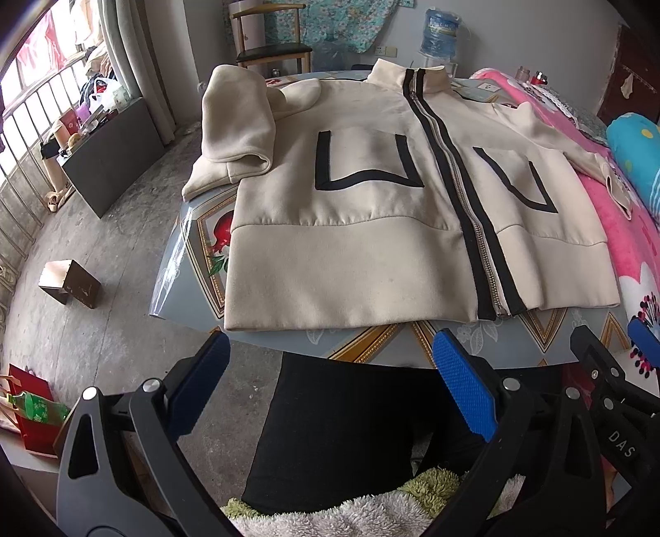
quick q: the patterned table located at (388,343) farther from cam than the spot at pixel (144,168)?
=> no
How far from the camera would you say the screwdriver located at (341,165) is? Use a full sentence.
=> No screwdriver in view, so I can't say.
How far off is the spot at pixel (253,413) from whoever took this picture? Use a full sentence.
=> The spot at pixel (253,413) lies at roughly 0.543 metres from the camera.
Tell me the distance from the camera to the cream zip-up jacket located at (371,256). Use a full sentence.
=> The distance between the camera and the cream zip-up jacket located at (371,256) comes out to 0.192 metres.
